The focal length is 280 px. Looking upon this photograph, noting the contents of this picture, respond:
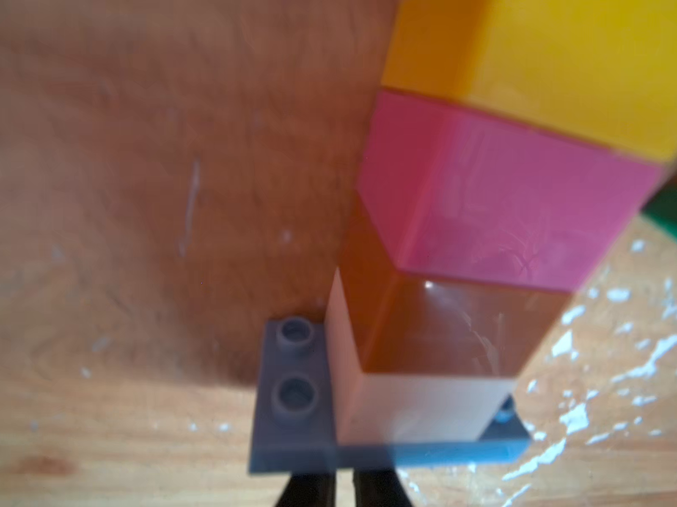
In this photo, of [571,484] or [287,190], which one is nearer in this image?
[287,190]

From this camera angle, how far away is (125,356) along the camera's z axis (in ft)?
0.260

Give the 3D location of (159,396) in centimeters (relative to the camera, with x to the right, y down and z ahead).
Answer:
(-5.5, 4.1, 8.8)

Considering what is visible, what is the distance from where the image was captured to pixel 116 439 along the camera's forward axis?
0.095 metres

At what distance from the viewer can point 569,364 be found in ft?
0.367

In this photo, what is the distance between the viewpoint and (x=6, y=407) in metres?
0.082

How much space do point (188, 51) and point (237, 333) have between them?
0.063m

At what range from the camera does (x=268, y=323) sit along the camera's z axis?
7.9 cm

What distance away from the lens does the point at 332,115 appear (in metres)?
0.057

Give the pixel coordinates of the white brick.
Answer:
[413, 407]

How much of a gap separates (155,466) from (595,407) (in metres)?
0.188

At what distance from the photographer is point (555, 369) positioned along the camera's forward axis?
0.369 ft

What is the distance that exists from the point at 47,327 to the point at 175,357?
0.098 ft

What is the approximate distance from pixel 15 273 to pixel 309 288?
0.066 metres

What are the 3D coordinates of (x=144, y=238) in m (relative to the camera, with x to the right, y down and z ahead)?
(-0.043, -0.003, 0.064)

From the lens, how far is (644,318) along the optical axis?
0.104m

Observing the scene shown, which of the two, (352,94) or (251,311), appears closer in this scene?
(352,94)

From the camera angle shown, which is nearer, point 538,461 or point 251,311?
point 251,311
